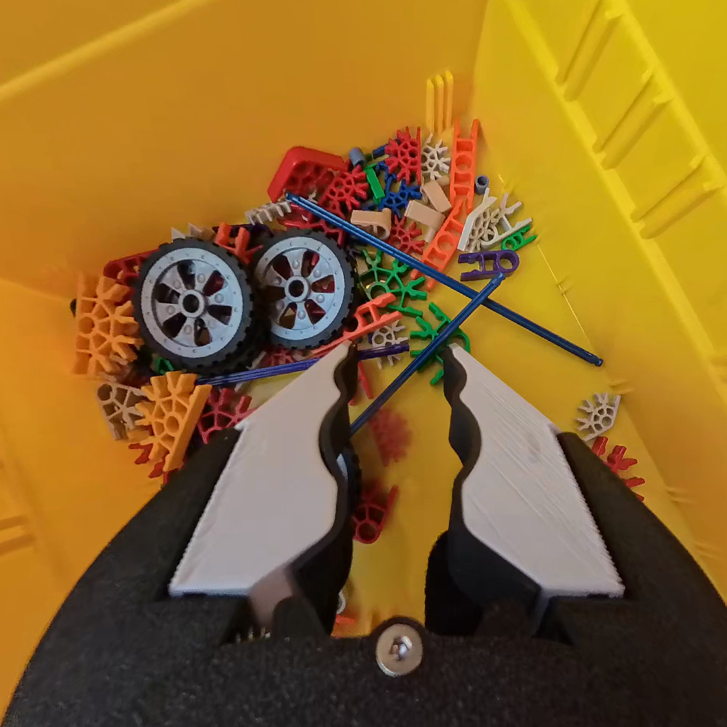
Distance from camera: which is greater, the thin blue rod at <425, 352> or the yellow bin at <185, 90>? the thin blue rod
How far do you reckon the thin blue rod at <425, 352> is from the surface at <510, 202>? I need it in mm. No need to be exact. 74 mm
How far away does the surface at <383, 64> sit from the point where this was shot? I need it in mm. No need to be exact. 141 mm
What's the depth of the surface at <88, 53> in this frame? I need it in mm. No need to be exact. 109 mm
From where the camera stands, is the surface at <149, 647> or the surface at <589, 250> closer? the surface at <149, 647>
